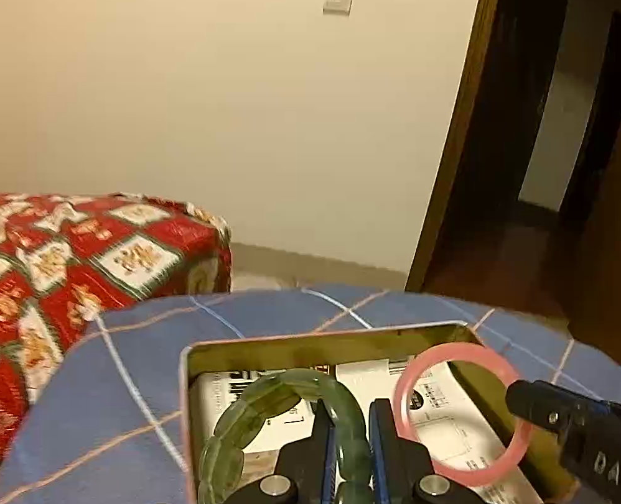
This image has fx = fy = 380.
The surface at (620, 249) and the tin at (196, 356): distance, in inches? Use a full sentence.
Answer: The distance of the surface at (620, 249) from the tin at (196, 356) is about 63.6in.
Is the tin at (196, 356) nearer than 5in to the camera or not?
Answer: nope
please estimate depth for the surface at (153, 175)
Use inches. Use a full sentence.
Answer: In camera coordinates, the surface at (153, 175) has a depth of 54.5in.
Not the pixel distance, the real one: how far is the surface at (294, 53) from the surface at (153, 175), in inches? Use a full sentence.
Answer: A string stretched from the surface at (294, 53) to the surface at (153, 175) would measure 27.0in.
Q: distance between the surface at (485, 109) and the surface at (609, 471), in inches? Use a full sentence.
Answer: Going straight from the surface at (485, 109) to the surface at (609, 471) covers 117.5in.
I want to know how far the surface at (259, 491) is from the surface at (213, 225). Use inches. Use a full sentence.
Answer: The actual distance between the surface at (259, 491) and the surface at (213, 225) is close to 19.1in.
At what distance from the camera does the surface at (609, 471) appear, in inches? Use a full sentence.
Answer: Along the camera's viewing axis, the surface at (609, 471) is 2.8in out.
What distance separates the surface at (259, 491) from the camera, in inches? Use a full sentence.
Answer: In camera coordinates, the surface at (259, 491) has a depth of 2.8in.
